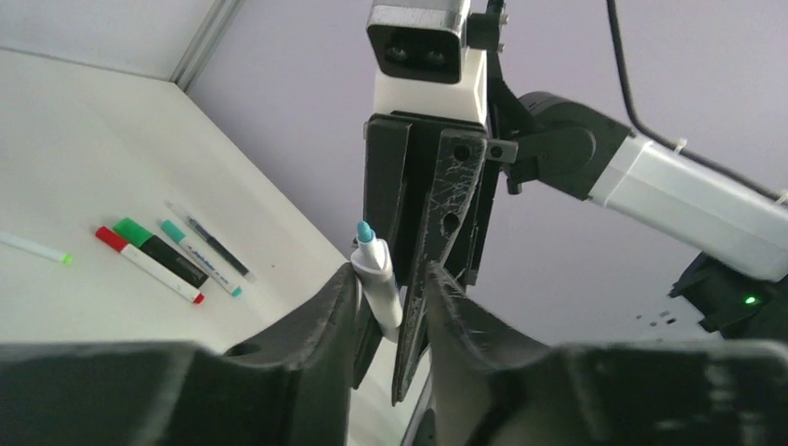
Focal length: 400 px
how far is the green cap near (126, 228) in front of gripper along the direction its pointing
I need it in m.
About 0.180m along the axis.

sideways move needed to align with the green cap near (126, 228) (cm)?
About 27.9cm left, I think.

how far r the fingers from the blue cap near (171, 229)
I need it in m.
0.411m, roughly.

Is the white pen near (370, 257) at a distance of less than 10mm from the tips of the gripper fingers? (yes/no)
no

